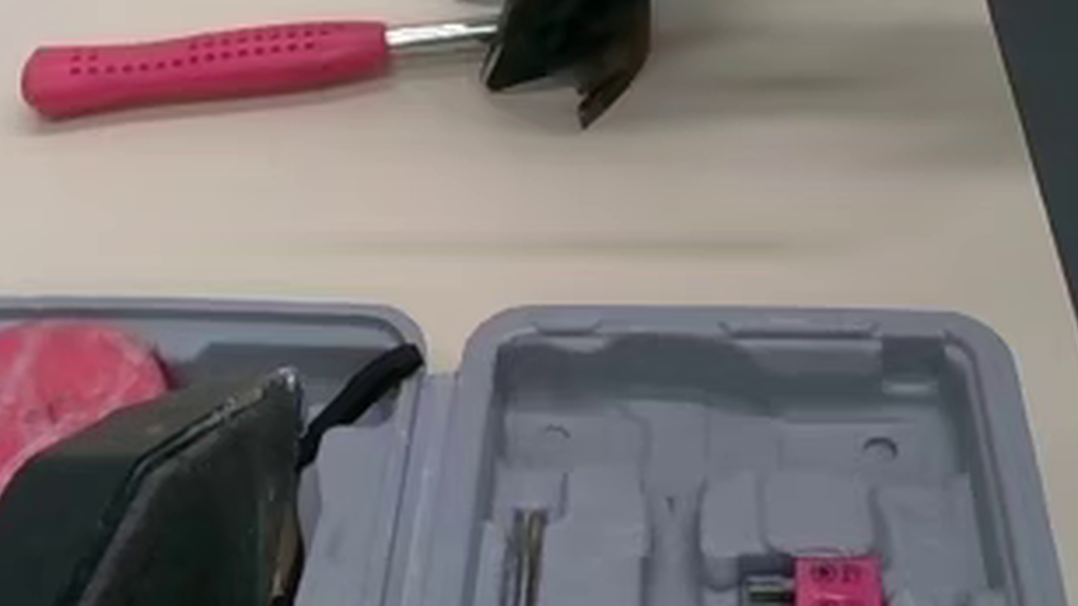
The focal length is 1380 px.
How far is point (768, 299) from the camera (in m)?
0.330
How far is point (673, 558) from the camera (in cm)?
27.2
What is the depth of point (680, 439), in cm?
29.4
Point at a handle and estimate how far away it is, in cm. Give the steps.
Location: (71, 82)
Edge pixels: (21, 85), (387, 51)
Apparent size = √((387 − 21)² + (85 − 51)²) = 368 px
Physical size ≈ 9.9 cm
Depth = focal length × physical size ÷ apparent size = 1380 × 9.9 ÷ 368 = 37.1 cm
